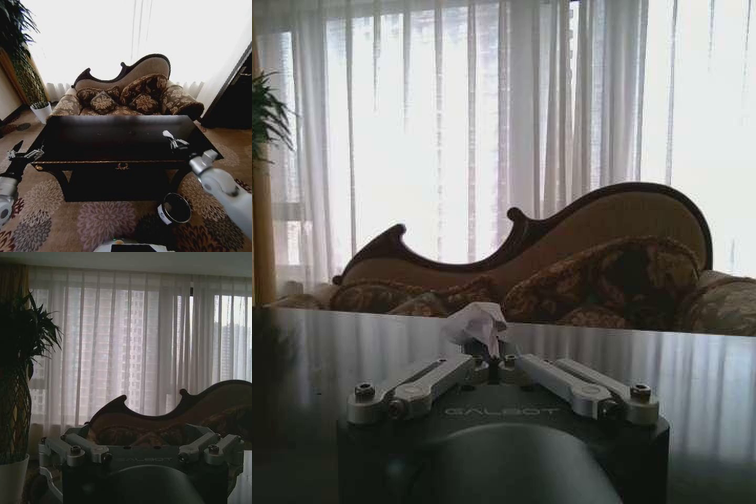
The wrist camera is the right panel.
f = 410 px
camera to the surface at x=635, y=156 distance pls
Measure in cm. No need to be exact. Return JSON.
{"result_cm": 230}
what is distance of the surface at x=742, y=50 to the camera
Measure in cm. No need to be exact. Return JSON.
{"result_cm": 218}
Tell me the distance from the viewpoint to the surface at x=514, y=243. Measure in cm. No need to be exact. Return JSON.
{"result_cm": 183}
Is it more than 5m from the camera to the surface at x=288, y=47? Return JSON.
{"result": false}
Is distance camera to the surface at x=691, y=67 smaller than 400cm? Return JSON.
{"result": true}
